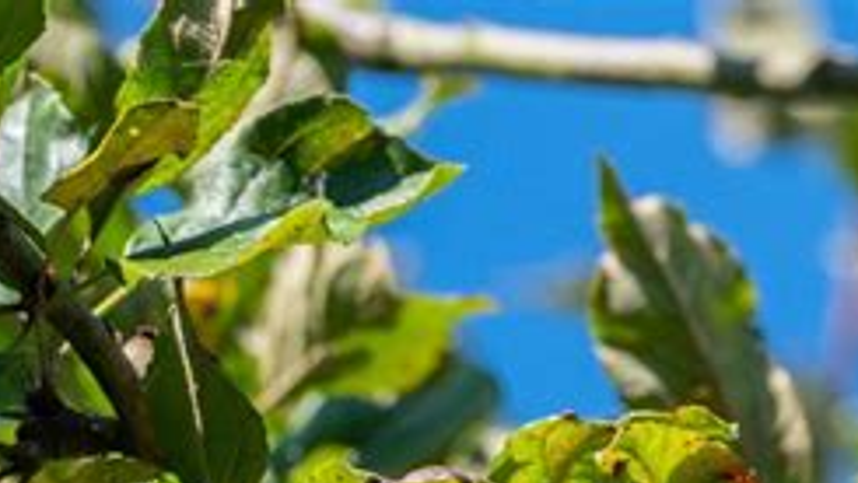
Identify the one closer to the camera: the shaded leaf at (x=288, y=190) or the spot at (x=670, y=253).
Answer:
shaded leaf at (x=288, y=190)
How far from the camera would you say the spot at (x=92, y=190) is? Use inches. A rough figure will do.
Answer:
25
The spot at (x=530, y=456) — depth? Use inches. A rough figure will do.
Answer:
26
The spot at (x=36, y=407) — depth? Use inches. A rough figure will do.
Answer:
26
